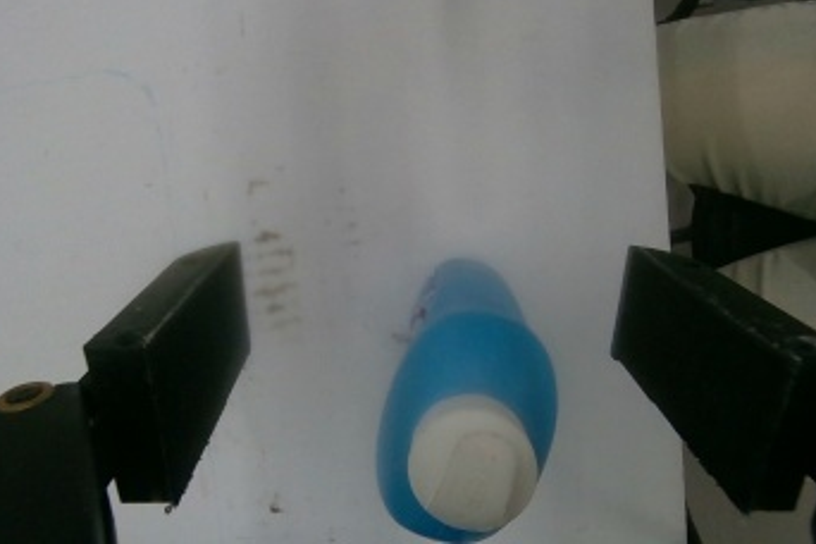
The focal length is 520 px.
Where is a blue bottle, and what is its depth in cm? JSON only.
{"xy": [468, 413], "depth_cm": 12.4}
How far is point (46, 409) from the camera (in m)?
0.066
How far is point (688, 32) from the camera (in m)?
0.407
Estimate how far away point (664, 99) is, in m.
0.413
